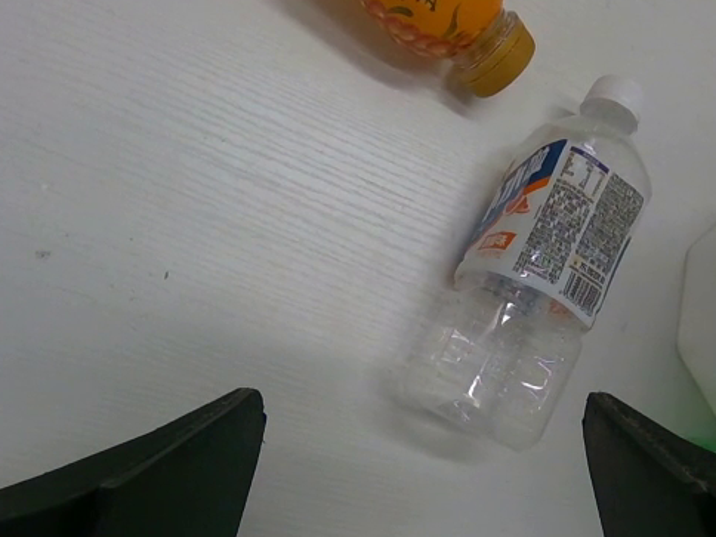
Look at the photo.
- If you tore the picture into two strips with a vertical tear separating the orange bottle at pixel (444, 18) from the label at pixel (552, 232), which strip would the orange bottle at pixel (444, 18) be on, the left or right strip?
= left
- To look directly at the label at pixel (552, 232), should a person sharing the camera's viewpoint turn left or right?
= right
